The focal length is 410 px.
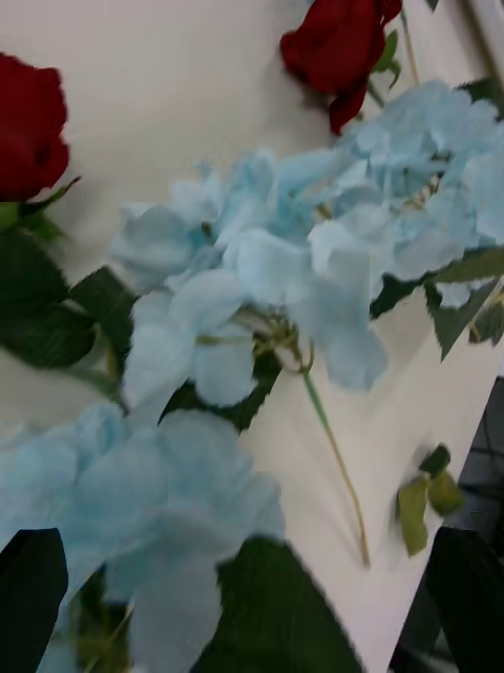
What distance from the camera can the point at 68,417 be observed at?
0.200 meters

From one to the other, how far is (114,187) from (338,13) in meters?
0.196

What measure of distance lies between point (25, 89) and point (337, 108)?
0.853 ft

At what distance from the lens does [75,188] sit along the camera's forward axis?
21.2 cm

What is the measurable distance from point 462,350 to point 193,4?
40.3cm

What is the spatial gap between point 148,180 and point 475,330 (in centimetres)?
40.3

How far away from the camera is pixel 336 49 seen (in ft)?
0.919

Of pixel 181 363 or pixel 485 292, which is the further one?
pixel 485 292

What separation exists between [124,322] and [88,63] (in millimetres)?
156

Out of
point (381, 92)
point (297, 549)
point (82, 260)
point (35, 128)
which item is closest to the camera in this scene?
point (35, 128)

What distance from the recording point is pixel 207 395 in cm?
16.1

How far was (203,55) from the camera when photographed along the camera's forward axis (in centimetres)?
26.9

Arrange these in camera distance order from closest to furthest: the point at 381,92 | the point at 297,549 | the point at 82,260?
1. the point at 82,260
2. the point at 297,549
3. the point at 381,92

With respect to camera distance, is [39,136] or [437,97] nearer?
[39,136]

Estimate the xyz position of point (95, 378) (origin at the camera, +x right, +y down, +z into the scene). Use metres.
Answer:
(-0.079, 0.021, 0.209)

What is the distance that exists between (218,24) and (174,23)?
3.8 cm

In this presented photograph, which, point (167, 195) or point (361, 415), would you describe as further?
point (361, 415)

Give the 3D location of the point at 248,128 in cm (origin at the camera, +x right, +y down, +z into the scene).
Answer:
(-0.1, -14.6, 28.7)

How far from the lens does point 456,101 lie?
11.47 inches

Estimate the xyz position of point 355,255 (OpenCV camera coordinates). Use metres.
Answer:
(0.040, -0.031, 0.156)

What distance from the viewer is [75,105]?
215mm

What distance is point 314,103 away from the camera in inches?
13.12

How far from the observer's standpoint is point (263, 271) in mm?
156
